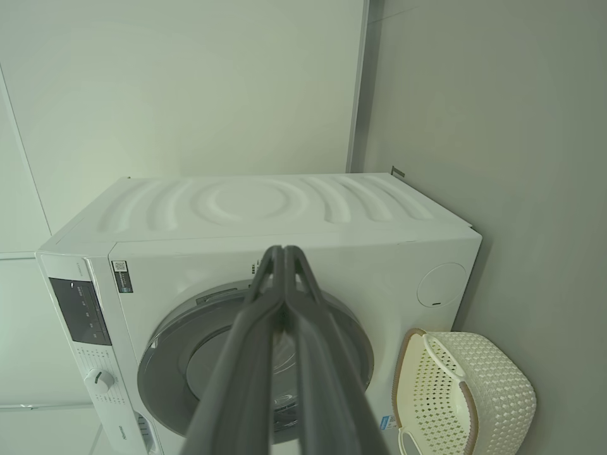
Which object, point x=73, y=71 or point x=342, y=113, has more distance to the camera? Point x=342, y=113
Estimate how far from the lens point x=333, y=261 is. Round it. Around 21 inches
Which has the larger depth value, point x=131, y=48 or point x=356, y=322? Point x=131, y=48
Depth to point x=415, y=347, please. Round it. Around 26 inches
I'd like the distance from the camera to point x=411, y=214. Round it. Around 25 inches
Give an estimate of the distance between point x=333, y=261 and point x=415, y=347. Round it. Around 11 inches
Say how far point x=356, y=322 is from point x=411, y=214. Round it. Around 9 inches
